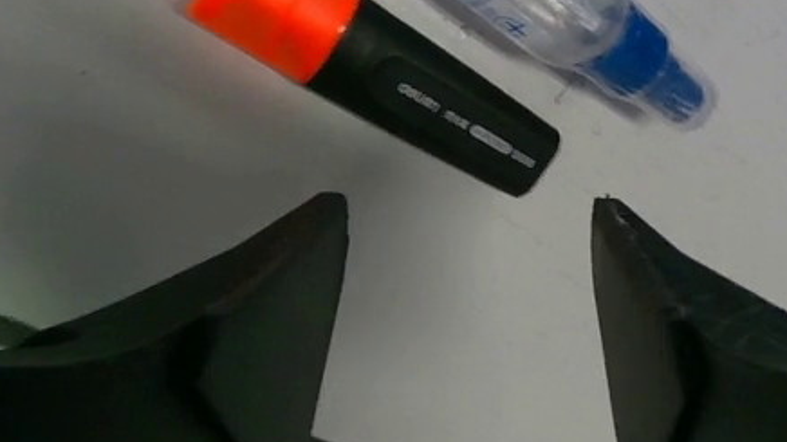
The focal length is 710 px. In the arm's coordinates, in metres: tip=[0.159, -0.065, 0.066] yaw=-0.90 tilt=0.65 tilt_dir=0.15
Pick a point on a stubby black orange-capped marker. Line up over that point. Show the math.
Stubby black orange-capped marker: pixel (264, 0)
Where the gripper would land: (411, 136)
Offset right in the image ≈ -0.034 m
Offset up in the image ≈ 0.039 m
Image right, in the arm's axes = (cos(yaw), sin(yaw)) = (cos(-0.90), sin(-0.90)) = (0.622, -0.783)
Image up, in the arm's axes = (-sin(yaw), cos(yaw)) = (0.783, 0.622)
Move = offset right × image right + offset up × image up = -0.034 × (0.622, -0.783) + 0.039 × (0.783, 0.622) = (0.009, 0.051) m
New position = tip + move = (0.159, -0.065) + (0.009, 0.051) = (0.168, -0.014) m
Distance to move = √(0.009² + 0.051²) = 0.052 m
Lined up already (within 0.02 m)? 0.052 ≥ 0.02, so no
